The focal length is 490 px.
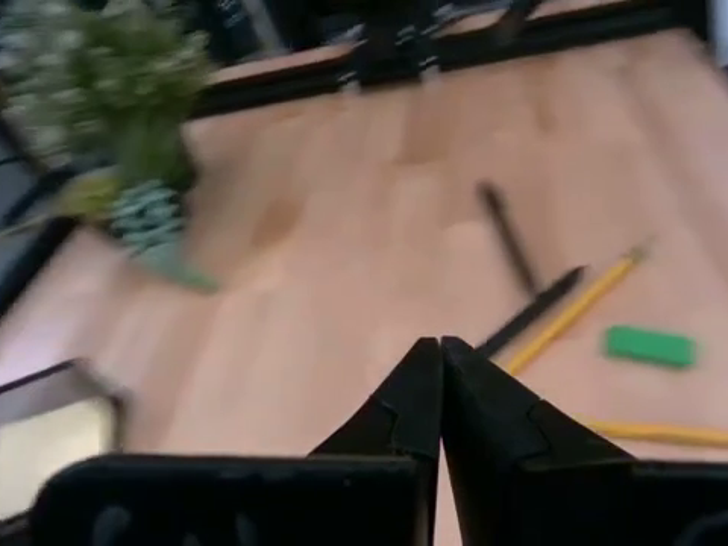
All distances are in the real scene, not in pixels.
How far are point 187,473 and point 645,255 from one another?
37.3cm

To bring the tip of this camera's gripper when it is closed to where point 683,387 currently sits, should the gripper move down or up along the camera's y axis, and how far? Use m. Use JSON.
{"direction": "down", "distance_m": 0.045}

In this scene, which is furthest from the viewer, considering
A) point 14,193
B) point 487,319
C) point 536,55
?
point 14,193

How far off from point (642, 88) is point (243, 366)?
1.574 ft

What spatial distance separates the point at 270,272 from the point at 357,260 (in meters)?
0.080

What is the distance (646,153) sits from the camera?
0.419m

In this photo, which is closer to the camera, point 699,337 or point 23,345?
point 699,337

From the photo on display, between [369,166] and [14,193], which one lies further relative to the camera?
[14,193]

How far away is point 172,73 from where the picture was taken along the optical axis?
1.584ft

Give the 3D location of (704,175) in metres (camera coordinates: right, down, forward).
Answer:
(0.277, -0.080, 0.381)

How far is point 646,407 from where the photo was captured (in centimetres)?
26.5

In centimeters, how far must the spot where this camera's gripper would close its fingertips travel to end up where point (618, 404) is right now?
21.4

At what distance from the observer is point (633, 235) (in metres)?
0.357

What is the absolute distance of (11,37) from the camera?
461mm

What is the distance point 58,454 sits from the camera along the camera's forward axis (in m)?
0.339

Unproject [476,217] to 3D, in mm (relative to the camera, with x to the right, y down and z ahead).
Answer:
(98, -48, 419)

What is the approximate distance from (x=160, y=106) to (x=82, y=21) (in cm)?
8.8

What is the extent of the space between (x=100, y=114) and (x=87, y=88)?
2.3cm

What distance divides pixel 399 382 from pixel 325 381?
0.268 meters

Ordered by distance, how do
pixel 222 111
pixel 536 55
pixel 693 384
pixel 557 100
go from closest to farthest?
pixel 693 384, pixel 557 100, pixel 536 55, pixel 222 111

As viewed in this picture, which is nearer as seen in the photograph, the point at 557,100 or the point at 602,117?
the point at 602,117

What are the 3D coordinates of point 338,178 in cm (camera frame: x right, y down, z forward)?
(-2.5, -10.0, 52.4)

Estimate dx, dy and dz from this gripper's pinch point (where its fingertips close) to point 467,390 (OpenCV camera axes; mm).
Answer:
(0, -1, -30)

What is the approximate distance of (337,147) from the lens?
0.571 metres

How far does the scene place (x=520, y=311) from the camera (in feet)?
1.103

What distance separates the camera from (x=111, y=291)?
1.598 feet

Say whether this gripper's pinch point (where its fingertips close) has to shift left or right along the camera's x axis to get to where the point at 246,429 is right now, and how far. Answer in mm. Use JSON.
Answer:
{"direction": "left", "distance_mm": 94}
